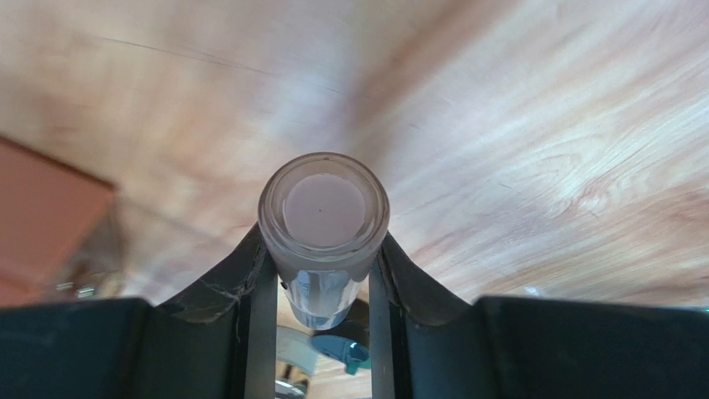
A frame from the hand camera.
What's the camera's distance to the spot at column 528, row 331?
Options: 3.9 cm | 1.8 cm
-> 3.9 cm
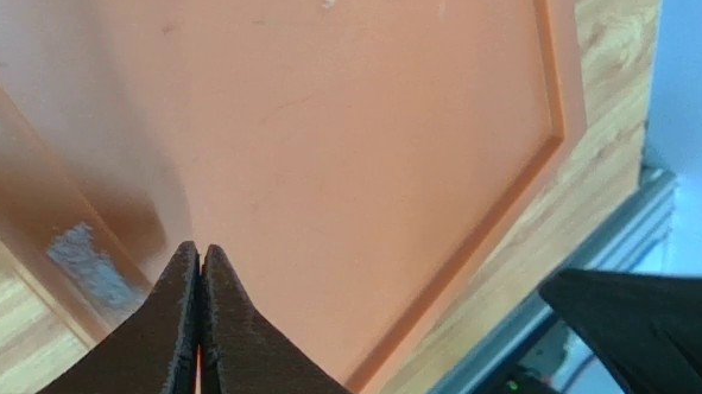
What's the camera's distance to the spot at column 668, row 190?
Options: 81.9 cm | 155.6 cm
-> 81.9 cm
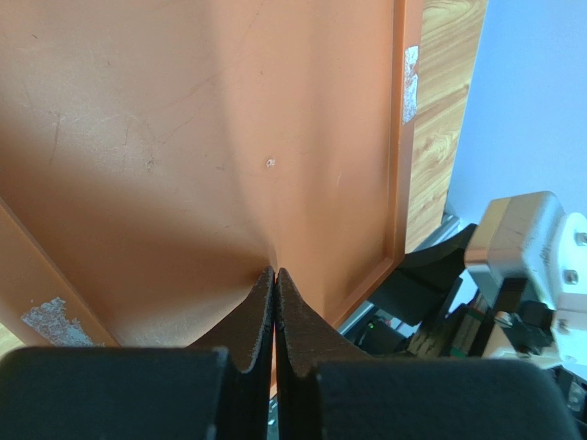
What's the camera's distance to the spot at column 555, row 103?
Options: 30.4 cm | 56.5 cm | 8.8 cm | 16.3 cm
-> 56.5 cm
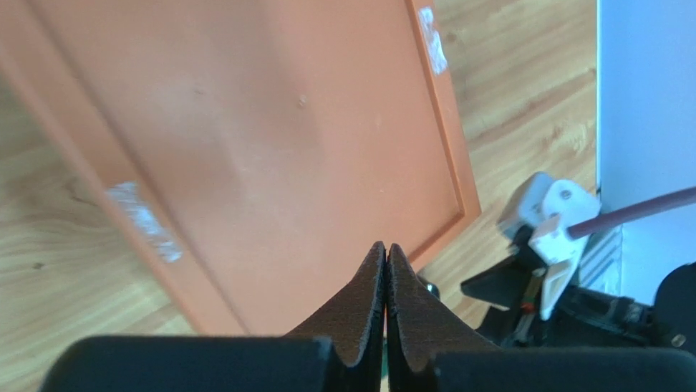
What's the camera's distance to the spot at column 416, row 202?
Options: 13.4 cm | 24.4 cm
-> 24.4 cm
